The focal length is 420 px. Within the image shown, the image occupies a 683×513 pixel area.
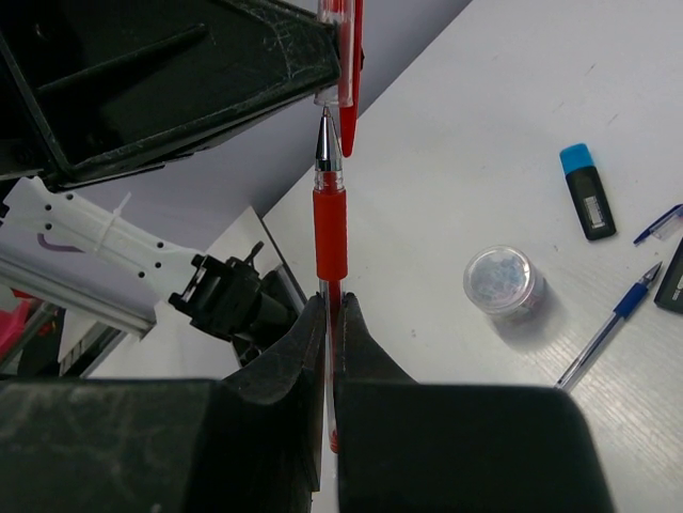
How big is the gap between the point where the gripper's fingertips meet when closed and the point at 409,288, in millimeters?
325

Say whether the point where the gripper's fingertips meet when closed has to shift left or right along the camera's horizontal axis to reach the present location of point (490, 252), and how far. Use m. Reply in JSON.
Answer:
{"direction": "right", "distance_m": 0.129}

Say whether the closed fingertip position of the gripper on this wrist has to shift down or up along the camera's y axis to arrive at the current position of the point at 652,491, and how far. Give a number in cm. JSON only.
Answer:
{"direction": "down", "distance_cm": 13.4}

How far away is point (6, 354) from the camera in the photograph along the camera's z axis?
3.765 feet

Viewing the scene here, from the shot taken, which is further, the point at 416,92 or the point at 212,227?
the point at 212,227

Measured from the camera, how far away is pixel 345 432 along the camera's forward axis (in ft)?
0.105

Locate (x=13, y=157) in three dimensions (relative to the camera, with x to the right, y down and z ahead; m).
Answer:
(-0.092, -0.026, 0.112)

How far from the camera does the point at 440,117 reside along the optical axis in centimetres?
58.1

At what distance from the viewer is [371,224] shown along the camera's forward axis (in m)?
0.554

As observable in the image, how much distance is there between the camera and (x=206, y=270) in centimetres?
44.8

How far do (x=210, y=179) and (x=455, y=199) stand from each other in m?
0.427

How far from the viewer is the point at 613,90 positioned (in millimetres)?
435

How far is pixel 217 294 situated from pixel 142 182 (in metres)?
0.333

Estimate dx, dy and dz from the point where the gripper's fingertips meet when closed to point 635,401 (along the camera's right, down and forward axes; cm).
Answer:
(20.8, 8.6, 14.6)

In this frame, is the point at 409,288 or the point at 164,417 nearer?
the point at 164,417

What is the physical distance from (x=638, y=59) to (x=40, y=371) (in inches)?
59.88

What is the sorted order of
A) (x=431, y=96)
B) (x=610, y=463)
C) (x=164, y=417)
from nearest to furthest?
(x=164, y=417) → (x=610, y=463) → (x=431, y=96)

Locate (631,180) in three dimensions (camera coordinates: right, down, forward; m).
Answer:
(0.255, -0.066, 0.376)

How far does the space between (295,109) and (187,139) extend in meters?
0.632

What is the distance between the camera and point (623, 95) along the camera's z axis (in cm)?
42.4

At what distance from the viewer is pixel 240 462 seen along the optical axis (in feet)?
0.140

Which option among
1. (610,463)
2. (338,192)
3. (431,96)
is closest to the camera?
(338,192)

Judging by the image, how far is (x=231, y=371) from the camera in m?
0.574

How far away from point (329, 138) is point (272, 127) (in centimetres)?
62.8

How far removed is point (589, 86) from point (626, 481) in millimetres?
389

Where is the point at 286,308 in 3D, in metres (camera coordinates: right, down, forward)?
(-0.083, 0.070, 0.539)

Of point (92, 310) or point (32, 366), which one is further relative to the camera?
point (32, 366)
